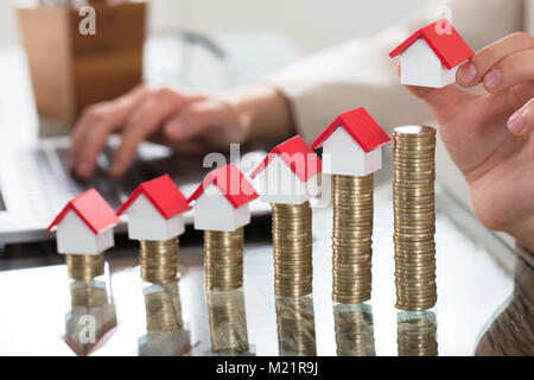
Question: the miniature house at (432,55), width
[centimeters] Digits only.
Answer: 3.9

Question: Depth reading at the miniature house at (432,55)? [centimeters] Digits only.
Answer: 72.2

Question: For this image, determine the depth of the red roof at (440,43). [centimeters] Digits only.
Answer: 72.3

